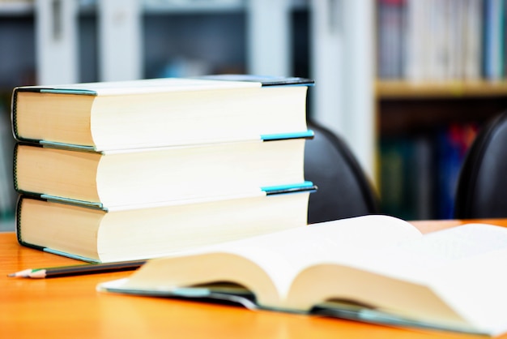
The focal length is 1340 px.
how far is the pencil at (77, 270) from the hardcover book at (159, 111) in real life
149 mm
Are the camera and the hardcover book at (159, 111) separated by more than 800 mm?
Yes
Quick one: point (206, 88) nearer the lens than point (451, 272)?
No
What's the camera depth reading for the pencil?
1075 mm
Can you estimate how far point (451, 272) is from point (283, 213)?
291 mm
